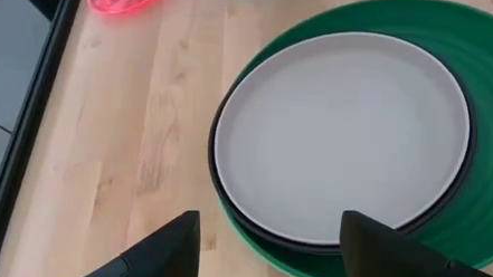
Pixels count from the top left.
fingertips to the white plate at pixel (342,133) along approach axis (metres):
0.190
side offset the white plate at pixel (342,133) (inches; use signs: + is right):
2.9
